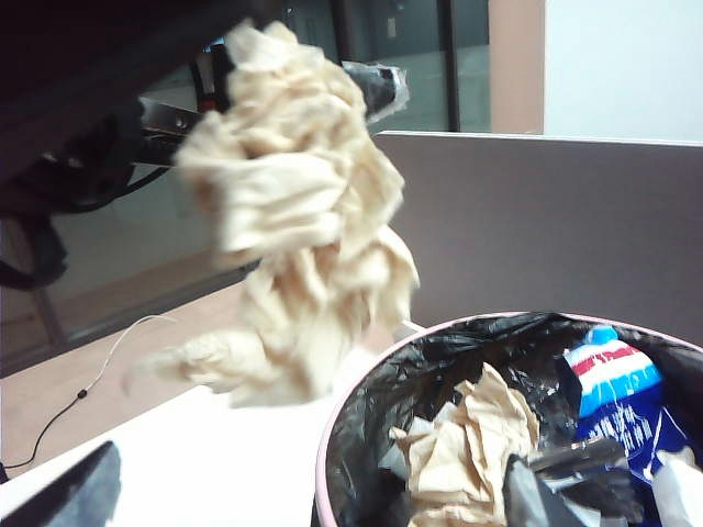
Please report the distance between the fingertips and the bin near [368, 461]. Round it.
8 inches.
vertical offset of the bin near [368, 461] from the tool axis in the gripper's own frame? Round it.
Down: 6 inches.
